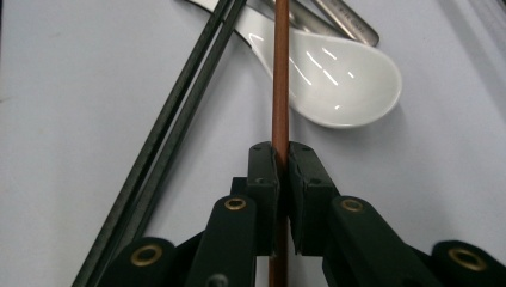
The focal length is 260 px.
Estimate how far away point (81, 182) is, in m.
0.116
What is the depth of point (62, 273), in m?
0.104
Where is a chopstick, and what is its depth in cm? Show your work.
Position in the image: (125, 224)
Endpoints: (148, 137), (176, 151)
Span in the image = √((176 - 148)² + (151 - 137)²) = 31 px
Actual span ≈ 1.3 cm
Depth = focal length · actual span / span in the image = 260 · 1.3 / 31 = 10.9 cm
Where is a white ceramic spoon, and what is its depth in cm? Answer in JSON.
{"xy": [345, 75], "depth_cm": 10.8}
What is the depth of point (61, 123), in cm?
12.6
